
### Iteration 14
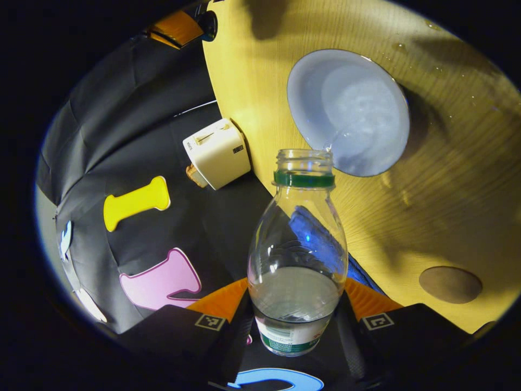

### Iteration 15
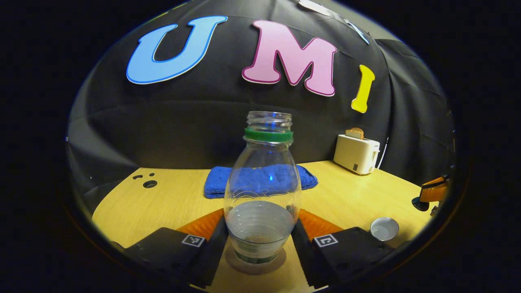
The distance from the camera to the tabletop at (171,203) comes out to 0.210m.
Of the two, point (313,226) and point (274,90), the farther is point (274,90).
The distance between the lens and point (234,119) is 0.394m.
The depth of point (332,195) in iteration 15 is 0.282m.
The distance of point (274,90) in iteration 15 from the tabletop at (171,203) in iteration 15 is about 0.456m.
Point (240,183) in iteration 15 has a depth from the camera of 0.088m.
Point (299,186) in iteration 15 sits 0.093m from the camera.
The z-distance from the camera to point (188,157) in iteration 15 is 0.395m.
